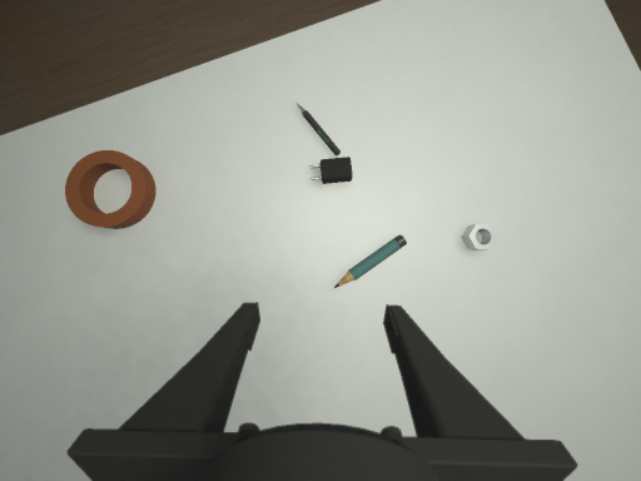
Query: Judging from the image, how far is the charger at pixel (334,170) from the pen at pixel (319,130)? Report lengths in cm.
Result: 7.4 cm
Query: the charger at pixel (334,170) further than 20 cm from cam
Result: yes
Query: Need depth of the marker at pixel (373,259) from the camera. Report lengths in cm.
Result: 36.6 cm
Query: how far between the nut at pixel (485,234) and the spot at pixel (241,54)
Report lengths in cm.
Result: 49.4 cm
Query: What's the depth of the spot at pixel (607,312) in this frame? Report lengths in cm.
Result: 38.8 cm
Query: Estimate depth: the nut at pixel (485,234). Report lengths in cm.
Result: 38.4 cm
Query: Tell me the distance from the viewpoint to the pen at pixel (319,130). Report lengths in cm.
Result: 38.7 cm
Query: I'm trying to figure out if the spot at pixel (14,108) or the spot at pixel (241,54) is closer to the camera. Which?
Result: the spot at pixel (241,54)
